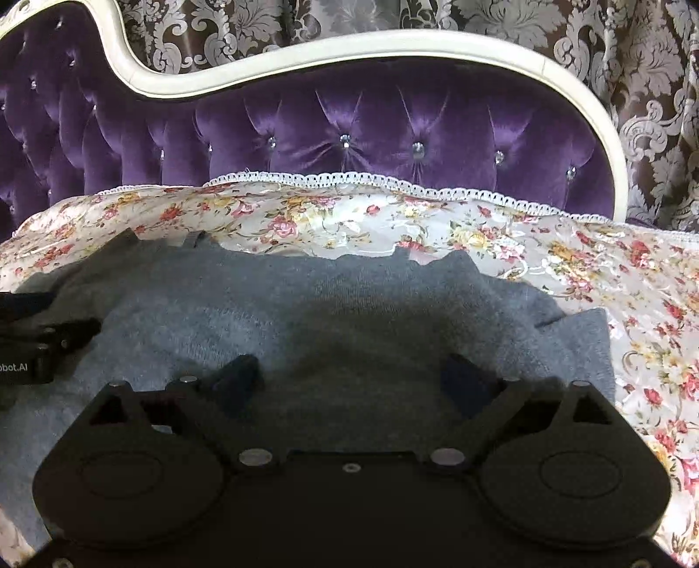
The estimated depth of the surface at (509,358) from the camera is 11.3 centimeters.
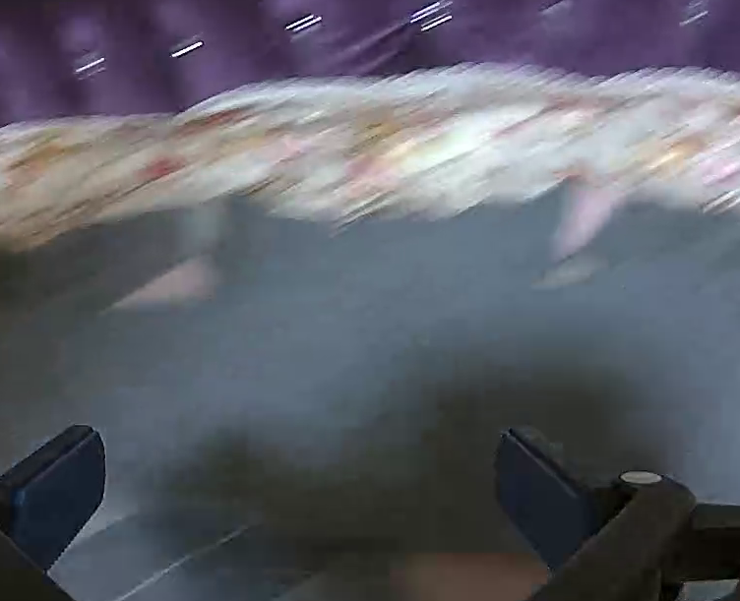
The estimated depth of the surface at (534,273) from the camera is 28.0 centimeters.
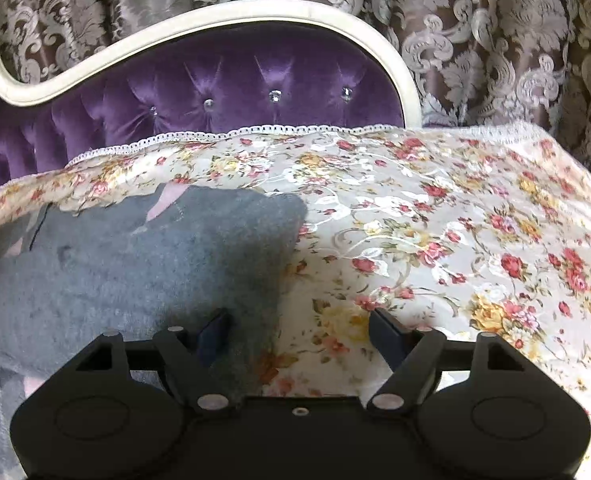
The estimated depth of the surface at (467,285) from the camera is 15.6 centimeters.
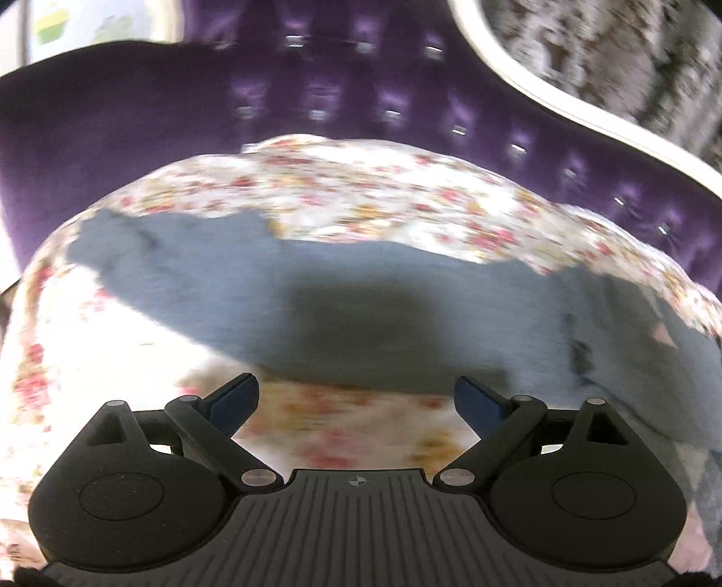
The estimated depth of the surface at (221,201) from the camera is 27.5 centimeters.
